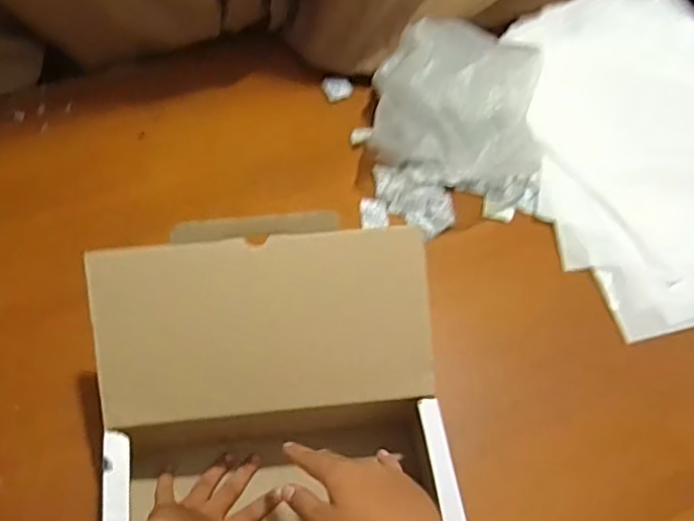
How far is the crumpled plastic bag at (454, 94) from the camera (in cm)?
68.2
